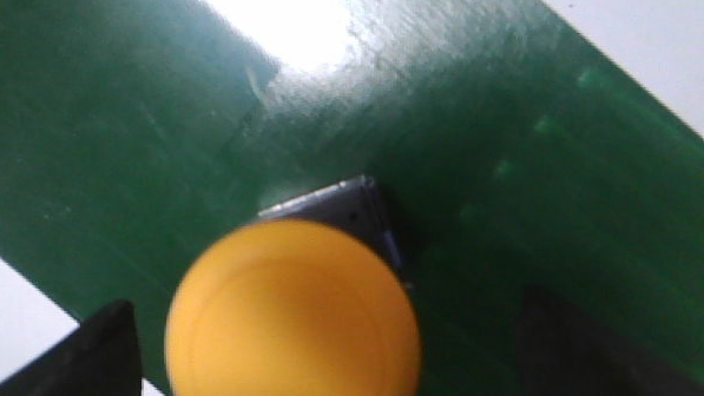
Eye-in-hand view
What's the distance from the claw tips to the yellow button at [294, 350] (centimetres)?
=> 3.5
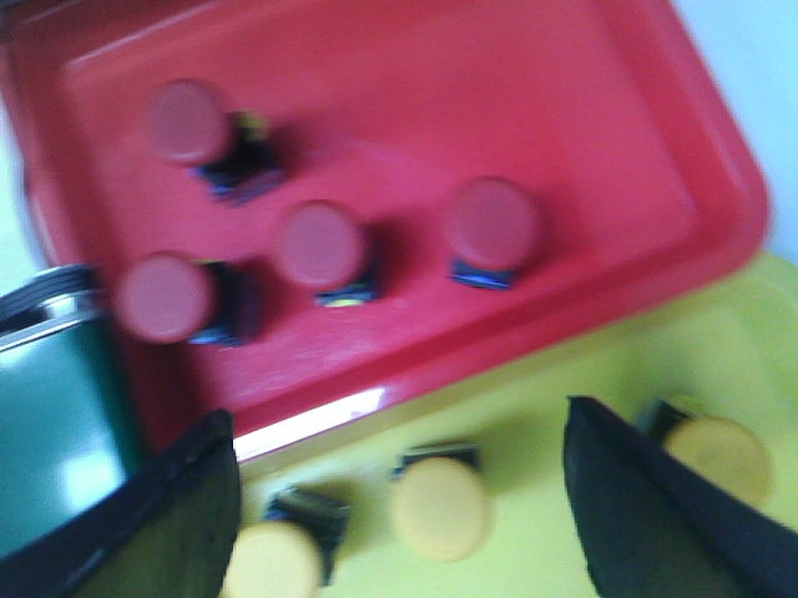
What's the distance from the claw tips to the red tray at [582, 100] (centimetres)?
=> 26.0
